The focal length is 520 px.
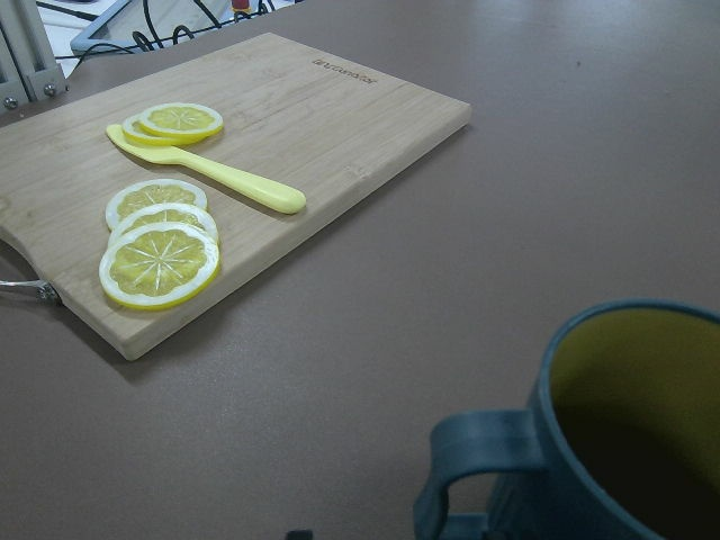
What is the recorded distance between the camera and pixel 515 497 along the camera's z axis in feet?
0.538

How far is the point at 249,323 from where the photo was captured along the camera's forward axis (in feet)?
0.893

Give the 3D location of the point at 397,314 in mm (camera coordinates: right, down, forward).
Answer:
(20, 22, 281)

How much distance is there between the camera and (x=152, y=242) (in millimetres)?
275

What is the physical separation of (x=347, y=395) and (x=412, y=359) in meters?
0.039

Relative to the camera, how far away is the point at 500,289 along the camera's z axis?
298mm

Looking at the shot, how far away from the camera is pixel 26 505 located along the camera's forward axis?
201mm

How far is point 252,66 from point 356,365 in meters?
0.326

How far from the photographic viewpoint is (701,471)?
0.187 m

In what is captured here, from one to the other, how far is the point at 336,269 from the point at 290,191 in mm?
56

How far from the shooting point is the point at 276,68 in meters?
0.467

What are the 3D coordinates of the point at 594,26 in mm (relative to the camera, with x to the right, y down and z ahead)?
(285, -301, 636)

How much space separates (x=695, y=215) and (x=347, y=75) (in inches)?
11.62

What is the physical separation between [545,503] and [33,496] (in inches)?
7.50

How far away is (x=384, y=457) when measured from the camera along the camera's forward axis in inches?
8.74

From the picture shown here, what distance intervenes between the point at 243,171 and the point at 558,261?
0.203m

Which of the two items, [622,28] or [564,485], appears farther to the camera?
[622,28]

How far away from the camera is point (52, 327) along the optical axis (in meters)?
0.265

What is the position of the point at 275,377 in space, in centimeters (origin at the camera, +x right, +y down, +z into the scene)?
(-4.1, 5.0, 24.9)

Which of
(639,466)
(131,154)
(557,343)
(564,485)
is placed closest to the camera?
(564,485)

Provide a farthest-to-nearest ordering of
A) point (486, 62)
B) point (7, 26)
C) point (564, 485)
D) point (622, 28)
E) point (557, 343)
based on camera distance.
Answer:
point (622, 28) → point (486, 62) → point (7, 26) → point (557, 343) → point (564, 485)

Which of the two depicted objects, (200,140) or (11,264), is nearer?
(11,264)

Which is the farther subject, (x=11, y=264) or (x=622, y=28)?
(x=622, y=28)
